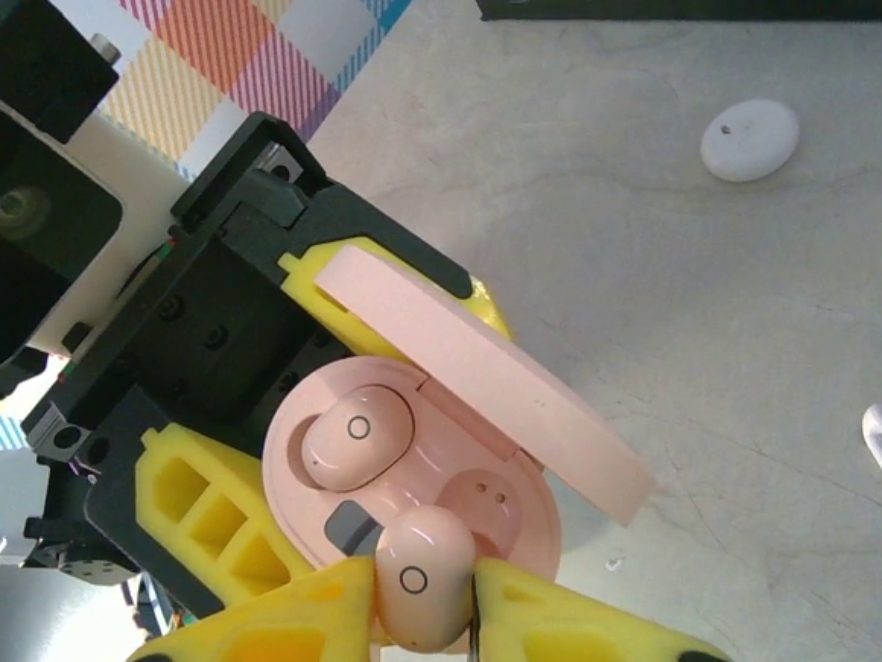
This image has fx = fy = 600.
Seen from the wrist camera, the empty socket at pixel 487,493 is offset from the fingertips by 0.01m right.
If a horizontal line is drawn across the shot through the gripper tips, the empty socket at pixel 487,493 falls above it.
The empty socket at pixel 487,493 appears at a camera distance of 0.11m.
